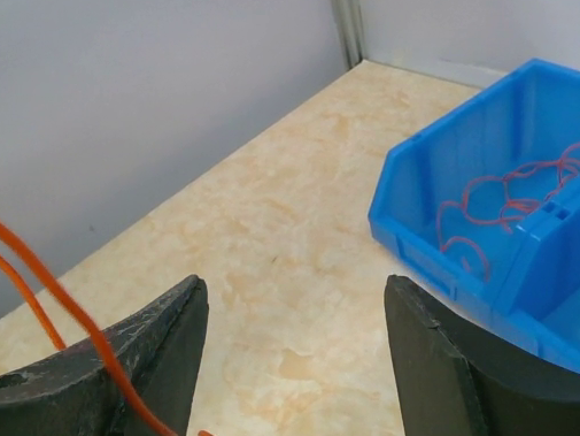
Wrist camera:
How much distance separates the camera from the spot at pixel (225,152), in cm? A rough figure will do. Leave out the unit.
77
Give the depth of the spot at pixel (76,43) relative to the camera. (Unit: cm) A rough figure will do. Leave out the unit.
58
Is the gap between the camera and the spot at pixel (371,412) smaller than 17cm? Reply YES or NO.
NO.
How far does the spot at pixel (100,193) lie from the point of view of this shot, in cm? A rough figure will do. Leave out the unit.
67
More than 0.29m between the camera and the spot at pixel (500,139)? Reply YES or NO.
YES.
